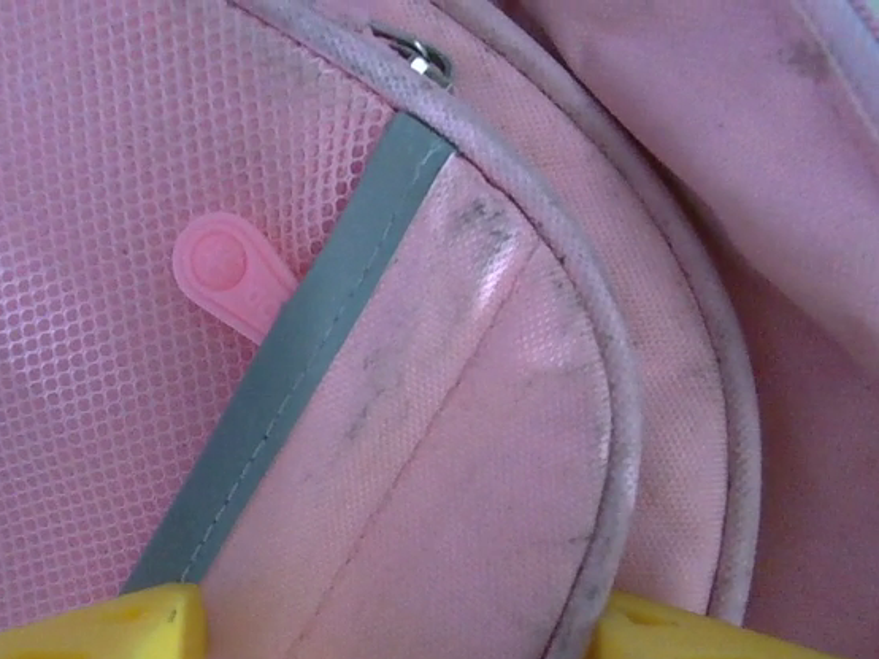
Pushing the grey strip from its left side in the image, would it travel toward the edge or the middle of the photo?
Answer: the middle
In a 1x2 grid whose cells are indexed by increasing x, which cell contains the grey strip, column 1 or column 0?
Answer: column 0
